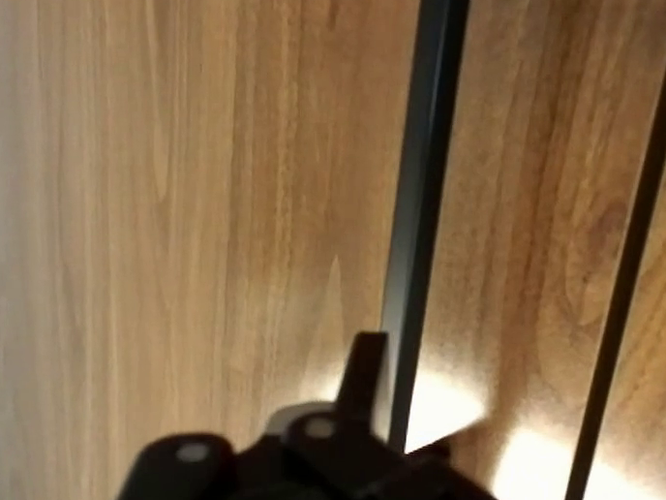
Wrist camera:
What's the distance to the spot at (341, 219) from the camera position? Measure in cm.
28.1
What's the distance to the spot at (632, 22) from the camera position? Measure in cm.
17.6
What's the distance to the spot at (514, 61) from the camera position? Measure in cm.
20.7
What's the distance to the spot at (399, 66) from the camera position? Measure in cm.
24.7
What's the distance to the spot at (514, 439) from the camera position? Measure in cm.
22.5
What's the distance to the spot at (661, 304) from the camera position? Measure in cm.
17.8
